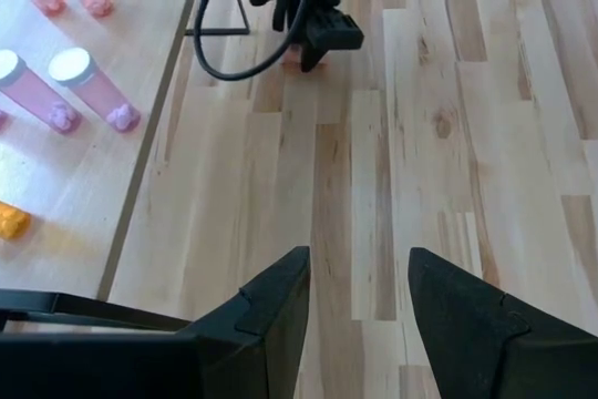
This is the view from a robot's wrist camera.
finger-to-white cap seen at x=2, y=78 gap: 32.1 cm.
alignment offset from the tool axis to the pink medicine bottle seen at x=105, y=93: Left by 20.7 cm and up by 3.9 cm.
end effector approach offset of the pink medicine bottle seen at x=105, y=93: 22.2 cm.
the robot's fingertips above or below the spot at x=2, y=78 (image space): Below.
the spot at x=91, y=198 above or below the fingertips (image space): Above.
